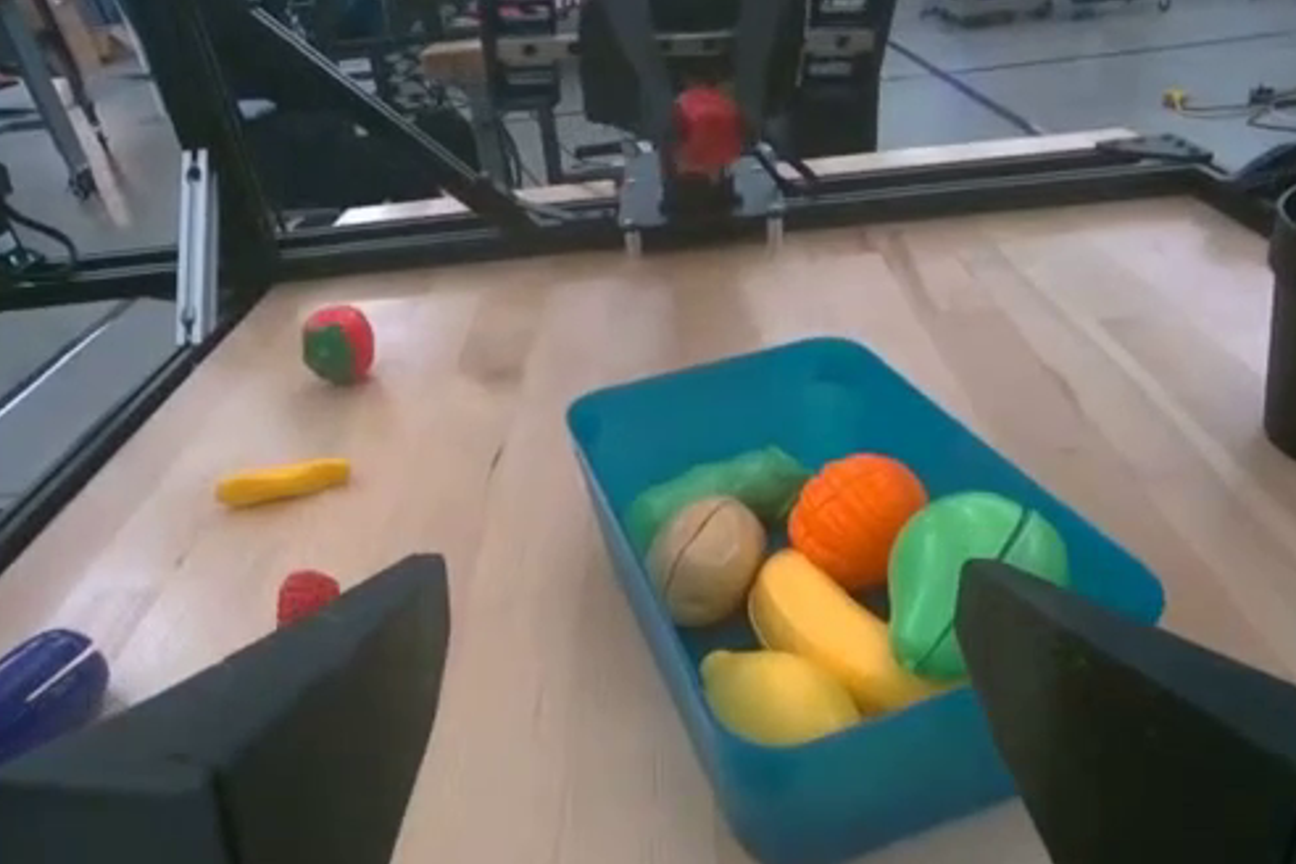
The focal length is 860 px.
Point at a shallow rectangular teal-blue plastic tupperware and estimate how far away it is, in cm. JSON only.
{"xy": [831, 796], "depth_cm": 21.8}
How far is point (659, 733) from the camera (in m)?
0.292
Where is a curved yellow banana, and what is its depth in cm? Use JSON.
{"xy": [812, 625], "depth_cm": 28.0}
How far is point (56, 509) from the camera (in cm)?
46.7
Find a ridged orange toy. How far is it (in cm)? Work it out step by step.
Pixel: (860, 496)
Edges: (825, 571), (884, 456)
Span in the image = sqrt((884 - 825)**2 + (571 - 456)**2) = 129 px
Physical span ~ 4.8 cm
Depth = focal length * physical span / span in the image = 860 * 4.8 / 129 = 32.0 cm
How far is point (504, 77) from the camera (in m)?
0.400
